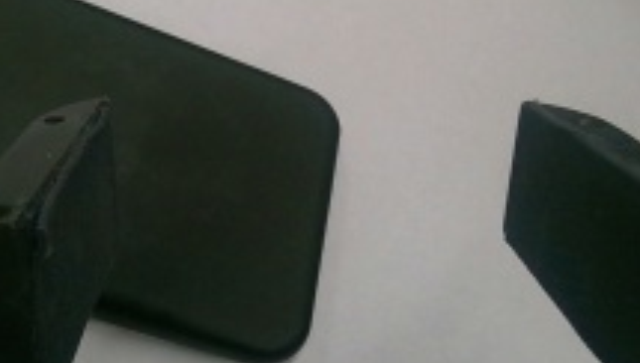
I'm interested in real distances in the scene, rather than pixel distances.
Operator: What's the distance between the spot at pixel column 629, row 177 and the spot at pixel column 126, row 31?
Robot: 127mm
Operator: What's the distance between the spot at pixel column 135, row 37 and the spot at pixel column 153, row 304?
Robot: 71mm
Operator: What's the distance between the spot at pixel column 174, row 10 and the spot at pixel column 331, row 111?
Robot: 57mm
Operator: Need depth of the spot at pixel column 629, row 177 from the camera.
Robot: 83mm
